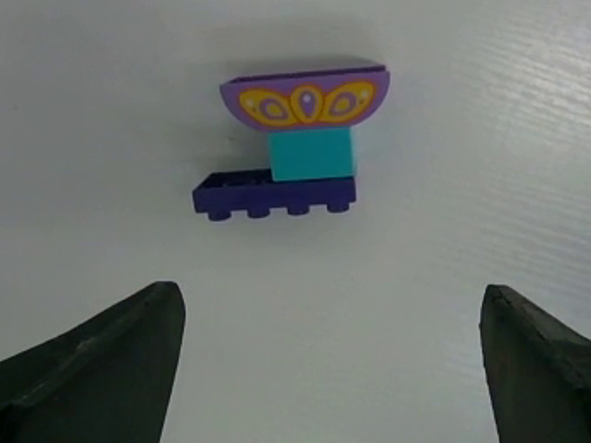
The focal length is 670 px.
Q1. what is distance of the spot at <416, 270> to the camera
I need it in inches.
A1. Close to 11.5 in.

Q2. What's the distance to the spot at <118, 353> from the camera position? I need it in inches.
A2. I'd estimate 4.5 in.

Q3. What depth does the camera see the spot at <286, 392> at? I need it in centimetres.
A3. Roughly 31.8 cm.

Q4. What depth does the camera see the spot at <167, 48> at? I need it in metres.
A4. Around 0.280 m.

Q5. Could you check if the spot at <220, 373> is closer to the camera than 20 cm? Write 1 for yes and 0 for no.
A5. 0

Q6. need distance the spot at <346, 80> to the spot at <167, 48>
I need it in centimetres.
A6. ~8.2 cm

